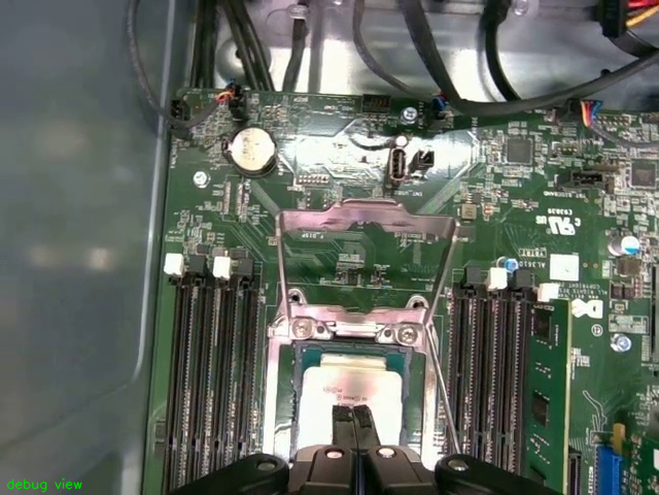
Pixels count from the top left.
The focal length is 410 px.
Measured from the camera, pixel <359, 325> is 17.9 centimetres away.
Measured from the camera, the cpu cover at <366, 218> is 18.6 centimetres away.
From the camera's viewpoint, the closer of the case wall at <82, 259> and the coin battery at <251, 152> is the case wall.
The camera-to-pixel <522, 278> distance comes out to 16.6 centimetres.
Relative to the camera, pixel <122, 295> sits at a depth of 16.1 centimetres.
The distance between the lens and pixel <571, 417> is 18.1 centimetres.
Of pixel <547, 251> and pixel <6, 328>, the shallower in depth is pixel <6, 328>.
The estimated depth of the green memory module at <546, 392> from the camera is 16.1 centimetres.
